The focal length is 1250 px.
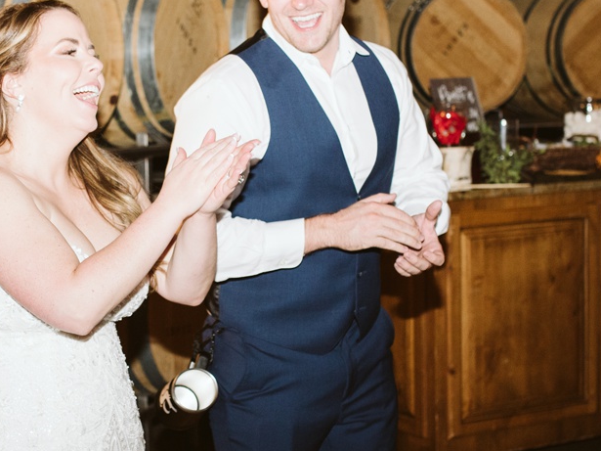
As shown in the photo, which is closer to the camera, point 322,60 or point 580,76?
point 322,60

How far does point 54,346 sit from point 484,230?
285cm

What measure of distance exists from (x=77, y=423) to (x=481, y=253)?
2838 mm

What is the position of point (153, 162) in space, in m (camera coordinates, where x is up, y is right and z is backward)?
(0.25, -0.58, -4.87)

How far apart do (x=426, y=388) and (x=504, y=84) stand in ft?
5.74

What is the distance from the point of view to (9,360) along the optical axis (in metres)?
2.00

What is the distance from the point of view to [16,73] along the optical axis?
81.5 inches

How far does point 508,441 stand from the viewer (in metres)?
4.79

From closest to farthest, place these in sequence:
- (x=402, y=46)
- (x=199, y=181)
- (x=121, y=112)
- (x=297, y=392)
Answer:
(x=199, y=181) < (x=297, y=392) < (x=121, y=112) < (x=402, y=46)

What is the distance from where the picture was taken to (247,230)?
7.77ft

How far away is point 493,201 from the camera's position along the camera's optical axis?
4651mm

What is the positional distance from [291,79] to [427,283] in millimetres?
2219

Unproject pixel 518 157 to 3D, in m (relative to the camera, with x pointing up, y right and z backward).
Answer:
(0.26, 0.82, -4.85)

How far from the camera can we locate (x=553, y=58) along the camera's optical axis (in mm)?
6017

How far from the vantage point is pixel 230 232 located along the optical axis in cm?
237

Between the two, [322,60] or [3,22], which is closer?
[3,22]

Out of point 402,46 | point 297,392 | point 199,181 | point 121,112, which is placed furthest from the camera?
point 402,46

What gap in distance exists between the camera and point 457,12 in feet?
18.7

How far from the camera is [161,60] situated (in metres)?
4.10

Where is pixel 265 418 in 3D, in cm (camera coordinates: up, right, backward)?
(-37, -7, -242)

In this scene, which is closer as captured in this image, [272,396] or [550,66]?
[272,396]

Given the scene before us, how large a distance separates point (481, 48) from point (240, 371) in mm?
3617

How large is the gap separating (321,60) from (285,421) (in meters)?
0.74
